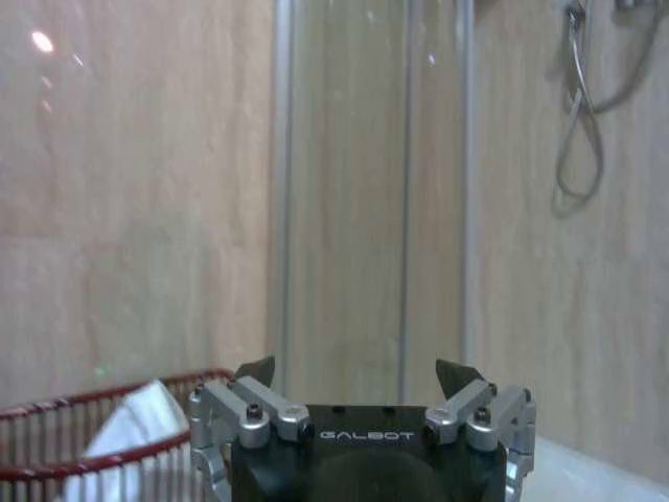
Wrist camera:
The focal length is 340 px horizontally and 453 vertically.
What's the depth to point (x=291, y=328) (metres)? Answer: 0.788 m
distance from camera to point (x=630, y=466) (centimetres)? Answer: 95.9 cm
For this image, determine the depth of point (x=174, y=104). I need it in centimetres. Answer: 68.3 cm
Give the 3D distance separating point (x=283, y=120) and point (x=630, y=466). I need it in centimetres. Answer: 118.9 cm
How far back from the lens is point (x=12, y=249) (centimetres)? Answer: 53.4 cm
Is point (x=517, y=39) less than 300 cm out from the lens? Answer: yes
